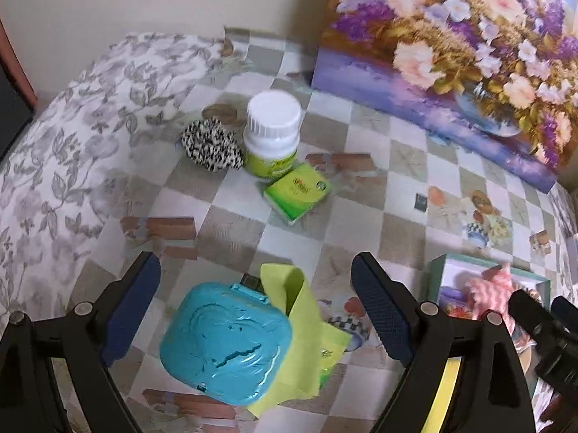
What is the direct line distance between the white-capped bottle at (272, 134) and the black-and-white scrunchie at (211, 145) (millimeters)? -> 94
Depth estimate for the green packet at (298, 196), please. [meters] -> 0.276
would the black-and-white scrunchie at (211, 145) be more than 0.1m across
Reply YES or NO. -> NO
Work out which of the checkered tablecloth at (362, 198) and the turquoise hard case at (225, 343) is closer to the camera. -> turquoise hard case
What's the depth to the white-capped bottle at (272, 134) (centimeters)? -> 23.3
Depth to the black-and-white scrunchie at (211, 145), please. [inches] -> 11.8
